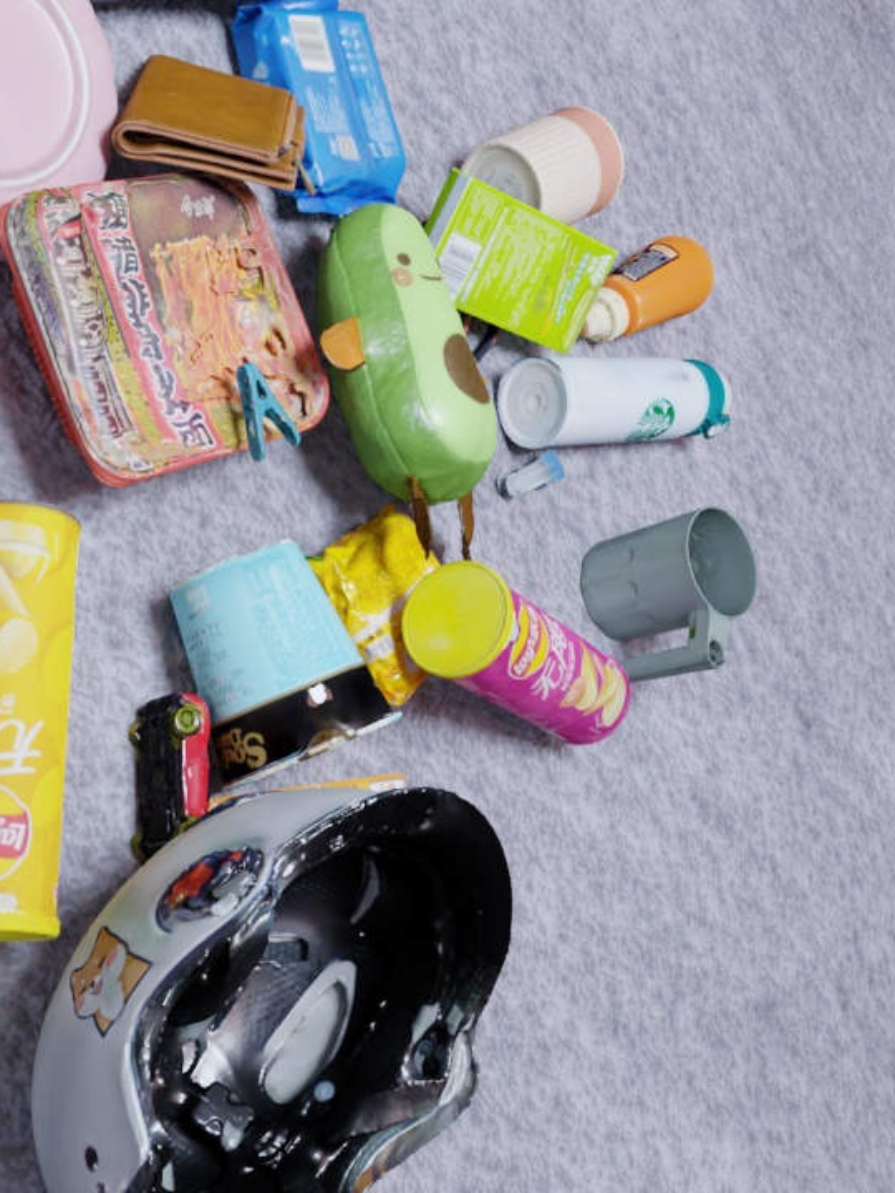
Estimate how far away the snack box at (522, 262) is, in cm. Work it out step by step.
Endpoints: (427, 223), (590, 306)
Physical span ≈ 13.0 cm
Span in the image = √((590 − 427)² + (306 − 223)²) = 183 px
Focal length ≈ 1520 px
Distance = focal length × physical span / span in the image = 1520 × 13.0 / 183 = 108.0 cm
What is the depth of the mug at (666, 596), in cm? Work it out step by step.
Endpoints: (588, 617), (755, 562)
Physical span ≈ 12.9 cm
Span in the image = √((755 − 588)² + (617 − 562)²) = 176 px
Distance = focal length × physical span / span in the image = 1520 × 12.9 / 176 = 111.4 cm
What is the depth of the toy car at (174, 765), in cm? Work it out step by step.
Endpoints: (165, 695), (169, 841)
Physical span ≈ 8.0 cm
Span in the image = √((169 − 165)² + (841 − 695)²) = 146 px
Distance = focal length × physical span / span in the image = 1520 × 8.0 / 146 = 83.3 cm
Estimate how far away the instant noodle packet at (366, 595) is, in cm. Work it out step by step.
Endpoints: (342, 536), (423, 682)
Physical span ≈ 10.4 cm
Span in the image = √((423 − 342)² + (682 − 536)²) = 167 px
Distance = focal length × physical span / span in the image = 1520 × 10.4 / 167 = 94.7 cm
